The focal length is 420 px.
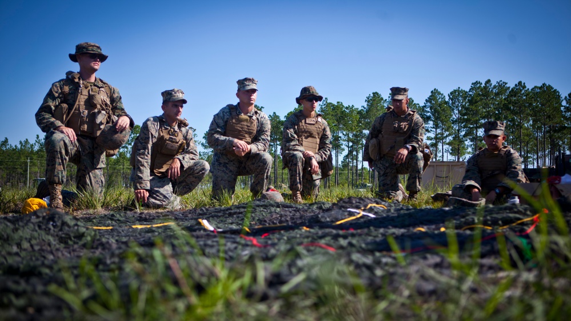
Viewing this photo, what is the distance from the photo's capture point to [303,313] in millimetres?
1217

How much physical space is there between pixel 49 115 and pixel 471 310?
6.02 metres

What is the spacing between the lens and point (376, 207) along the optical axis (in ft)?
12.9

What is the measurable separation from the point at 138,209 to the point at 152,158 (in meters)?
1.13

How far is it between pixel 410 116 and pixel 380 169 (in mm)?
1063

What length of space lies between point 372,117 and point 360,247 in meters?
41.8

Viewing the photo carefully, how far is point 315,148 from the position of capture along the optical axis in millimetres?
7711

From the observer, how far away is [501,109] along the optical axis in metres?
40.9

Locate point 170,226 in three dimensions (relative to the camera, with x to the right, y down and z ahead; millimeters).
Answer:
(-984, 565, 3607)

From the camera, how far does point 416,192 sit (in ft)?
23.2

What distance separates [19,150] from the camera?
170 feet

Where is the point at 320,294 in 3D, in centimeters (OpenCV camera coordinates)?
(11, 41, 128)

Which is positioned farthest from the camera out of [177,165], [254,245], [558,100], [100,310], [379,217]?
[558,100]

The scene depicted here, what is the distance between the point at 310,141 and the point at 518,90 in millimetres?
37947

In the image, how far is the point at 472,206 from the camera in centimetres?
459

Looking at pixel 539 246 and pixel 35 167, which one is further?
pixel 35 167

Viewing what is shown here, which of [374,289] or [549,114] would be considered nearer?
[374,289]

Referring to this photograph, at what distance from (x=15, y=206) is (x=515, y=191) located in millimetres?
6761

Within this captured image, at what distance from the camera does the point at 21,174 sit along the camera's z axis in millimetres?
48344

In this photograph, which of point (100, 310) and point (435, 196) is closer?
point (100, 310)

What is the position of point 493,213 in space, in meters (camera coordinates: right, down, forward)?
(1.35, 0.34, 2.74)

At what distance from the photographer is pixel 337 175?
41.7 meters

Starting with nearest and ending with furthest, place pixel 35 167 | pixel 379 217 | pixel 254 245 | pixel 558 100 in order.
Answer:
pixel 254 245 < pixel 379 217 < pixel 558 100 < pixel 35 167
